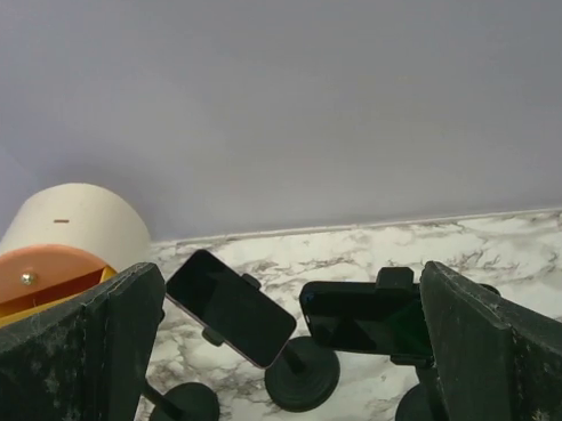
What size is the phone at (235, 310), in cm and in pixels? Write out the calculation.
True size ≈ 14.5 cm
Edge pixels: (180, 267), (283, 348)
Apparent size = √((283 − 180)² + (348 − 267)²) = 131 px
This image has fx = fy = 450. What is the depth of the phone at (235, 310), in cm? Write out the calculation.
Distance = focal length × true size ÷ apparent size = 450 × 14.5 ÷ 131 = 49.8 cm
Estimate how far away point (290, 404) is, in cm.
61.3
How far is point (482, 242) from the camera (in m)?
0.720
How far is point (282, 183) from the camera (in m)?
0.806
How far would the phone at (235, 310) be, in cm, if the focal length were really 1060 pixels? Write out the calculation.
Distance = focal length × true size ÷ apparent size = 1060 × 14.5 ÷ 131 = 117.3 cm
